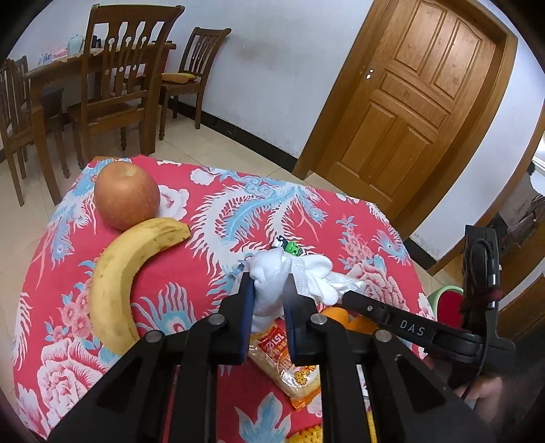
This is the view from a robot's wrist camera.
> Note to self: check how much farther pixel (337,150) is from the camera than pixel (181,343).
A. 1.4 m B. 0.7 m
A
